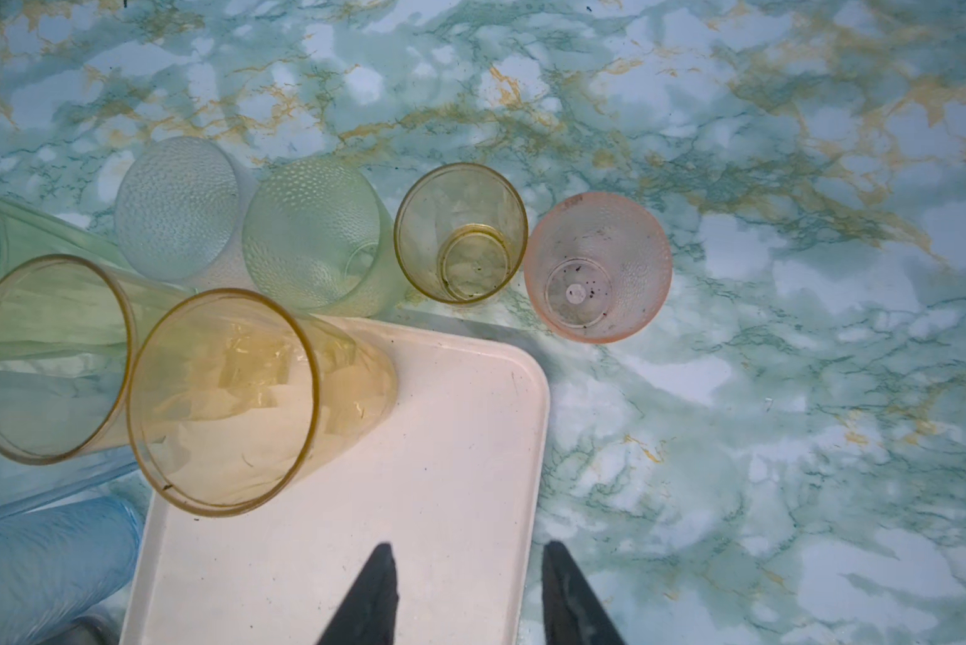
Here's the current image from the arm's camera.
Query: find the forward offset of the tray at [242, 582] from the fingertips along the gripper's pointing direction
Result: 130 mm.
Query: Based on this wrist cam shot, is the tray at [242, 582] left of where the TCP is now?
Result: Yes.
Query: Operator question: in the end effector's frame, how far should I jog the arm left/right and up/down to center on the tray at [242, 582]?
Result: 155 mm left / 199 mm down.
